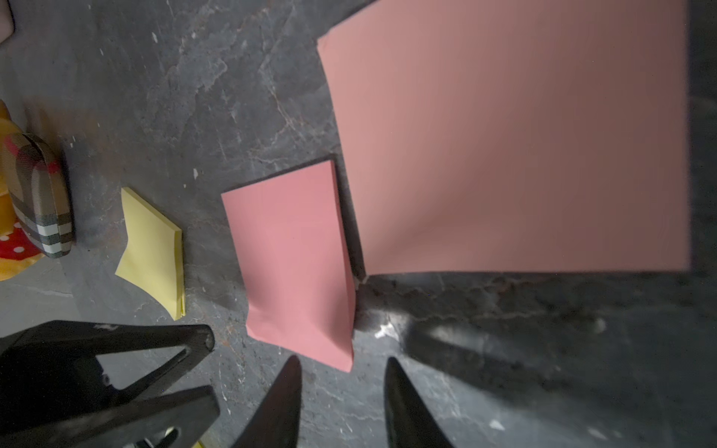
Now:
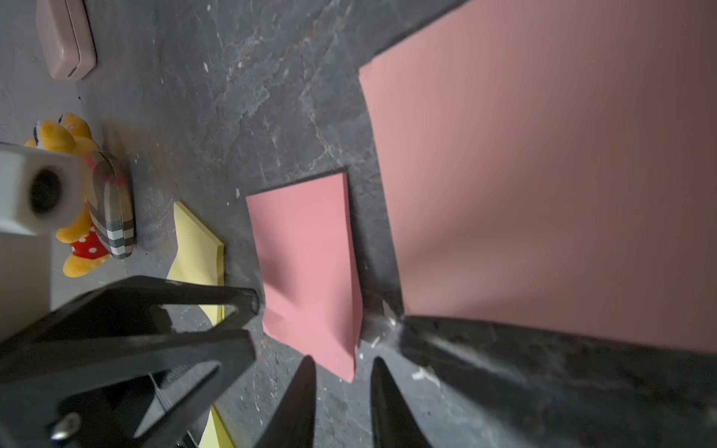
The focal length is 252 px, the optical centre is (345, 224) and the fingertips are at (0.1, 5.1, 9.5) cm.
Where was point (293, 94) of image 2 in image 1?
[252, 67]
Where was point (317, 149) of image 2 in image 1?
[279, 122]
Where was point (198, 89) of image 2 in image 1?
[146, 62]
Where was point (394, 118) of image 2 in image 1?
[351, 89]
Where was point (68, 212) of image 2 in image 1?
out of view
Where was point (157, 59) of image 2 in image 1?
[94, 27]
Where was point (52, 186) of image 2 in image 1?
out of view
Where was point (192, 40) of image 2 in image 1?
[137, 7]
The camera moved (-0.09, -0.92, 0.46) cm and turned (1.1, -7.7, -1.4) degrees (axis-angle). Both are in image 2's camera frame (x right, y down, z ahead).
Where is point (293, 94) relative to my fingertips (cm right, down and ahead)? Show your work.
Match in image 1: (252, 67)
Lens distortion: small
With the camera's turn undone = (252, 67) rotated by (-1.1, 7.7, 1.4) degrees = (293, 78)
Shift in y = 78 - 94 = -16 px
Pixels from centre = 78 - 224 = -146 px
Depth = (focal length * move down - pixels from centre * move ahead) / shift = (252 * (-0.92) - (-146) * 0.46) / (-16) = (-231.84 - (-67.16)) / (-16) = -164.68 / (-16) = 10.3 cm
Right of the camera ≈ -2.1 cm
Down from the camera ≈ -5.0 cm
From the fingertips = (right, down, depth) - fingertips = (-2.1, -5.0, 10.3) - (0.1, 5.1, 9.5) = (-2.2, -10.1, 0.8) cm
Between the fingers? no
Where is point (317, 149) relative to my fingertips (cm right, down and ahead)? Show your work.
Match in image 1: (279, 122)
Lens distortion: small, but non-square pixels can throw off triangulation
Estimated depth ≈ 10.6 cm
Right of the camera ≈ -1.2 cm
Down from the camera ≈ -3.0 cm
From the fingertips = (right, down, depth) - fingertips = (-1.2, -3.0, 10.6) - (0.1, 5.1, 9.5) = (-1.3, -8.1, 1.1) cm
Between the fingers? no
